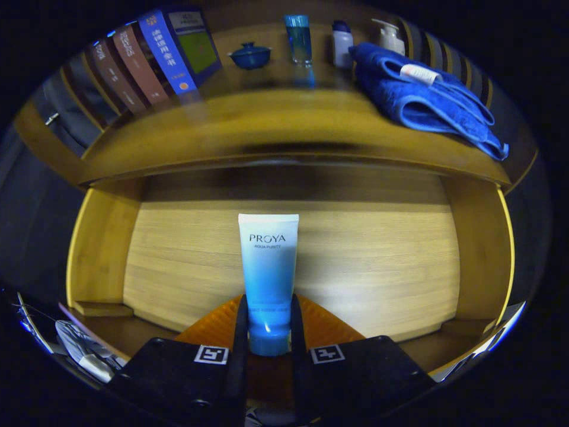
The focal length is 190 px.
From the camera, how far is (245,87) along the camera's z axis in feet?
0.62

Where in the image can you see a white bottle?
(342, 42)

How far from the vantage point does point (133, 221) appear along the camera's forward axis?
0.24 meters

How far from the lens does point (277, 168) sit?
254 mm

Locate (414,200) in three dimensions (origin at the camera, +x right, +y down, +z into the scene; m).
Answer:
(0.180, -0.023, 0.224)

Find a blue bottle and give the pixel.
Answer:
[298, 39]

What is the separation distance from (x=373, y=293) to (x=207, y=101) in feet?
1.04

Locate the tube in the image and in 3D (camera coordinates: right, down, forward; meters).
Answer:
(268, 270), at (-0.009, 0.041, 0.116)

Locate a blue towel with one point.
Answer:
(424,94)

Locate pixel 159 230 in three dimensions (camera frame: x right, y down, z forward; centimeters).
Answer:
(-17.7, 2.6, 23.5)

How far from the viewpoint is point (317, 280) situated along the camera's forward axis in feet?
0.65

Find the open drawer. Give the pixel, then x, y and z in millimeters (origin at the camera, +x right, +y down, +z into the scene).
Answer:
(370, 261), at (99, 61, 200)

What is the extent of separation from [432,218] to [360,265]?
0.14m

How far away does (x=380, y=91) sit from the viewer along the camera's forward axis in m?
0.12

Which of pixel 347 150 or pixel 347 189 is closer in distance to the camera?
pixel 347 150

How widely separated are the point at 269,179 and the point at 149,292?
24.8 centimetres

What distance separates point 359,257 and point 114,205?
13.10 inches

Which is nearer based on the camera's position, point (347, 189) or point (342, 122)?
point (342, 122)

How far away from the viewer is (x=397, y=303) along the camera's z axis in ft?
0.58

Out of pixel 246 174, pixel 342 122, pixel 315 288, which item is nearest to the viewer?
pixel 342 122

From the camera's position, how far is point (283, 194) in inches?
9.41

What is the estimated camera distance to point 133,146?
0.15 m

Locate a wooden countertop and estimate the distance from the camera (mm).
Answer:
(267,127), 141 mm
